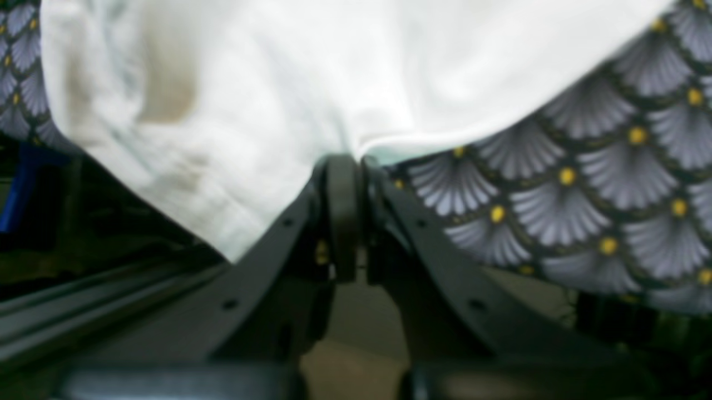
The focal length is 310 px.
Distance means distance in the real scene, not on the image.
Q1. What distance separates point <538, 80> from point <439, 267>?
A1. 0.077 m.

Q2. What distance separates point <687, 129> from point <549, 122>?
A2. 0.045 m.

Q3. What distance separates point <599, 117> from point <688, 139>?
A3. 0.030 m.

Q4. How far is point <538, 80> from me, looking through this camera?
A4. 0.101 m.

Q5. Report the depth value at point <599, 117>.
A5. 0.106 m.

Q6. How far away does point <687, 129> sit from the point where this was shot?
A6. 0.102 m.

